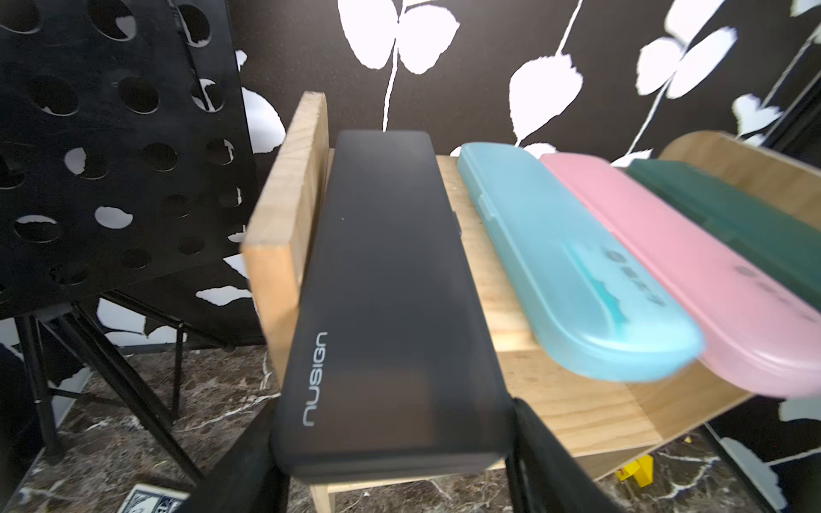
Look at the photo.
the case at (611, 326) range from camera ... 124 mm
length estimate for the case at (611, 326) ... 199 mm
